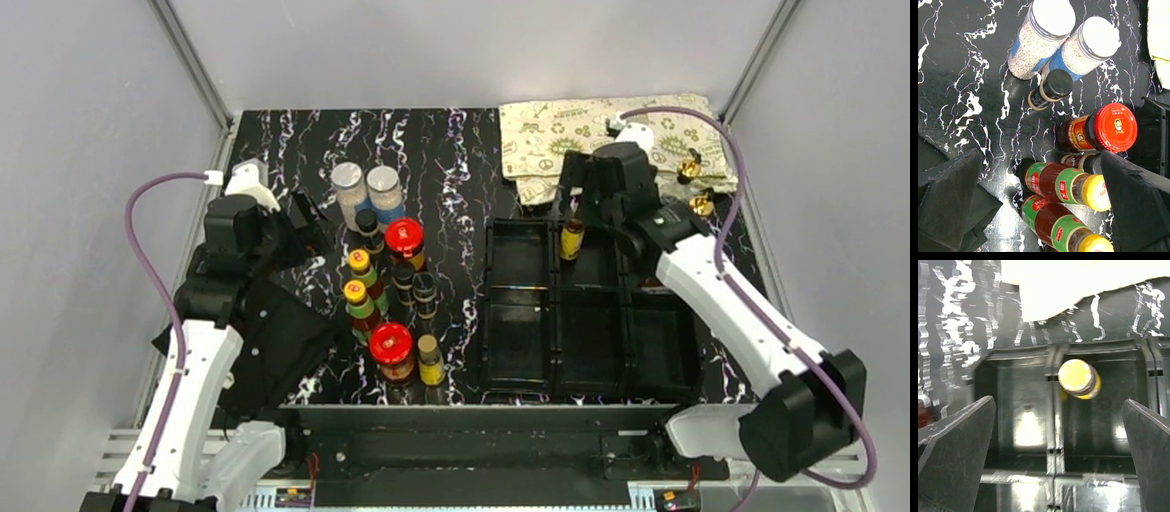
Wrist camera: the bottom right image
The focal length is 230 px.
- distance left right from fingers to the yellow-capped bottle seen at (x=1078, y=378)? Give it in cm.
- Approximately 1.9 centimetres to the right.
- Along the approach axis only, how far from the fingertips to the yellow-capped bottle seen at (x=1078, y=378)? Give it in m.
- It's 0.046 metres.
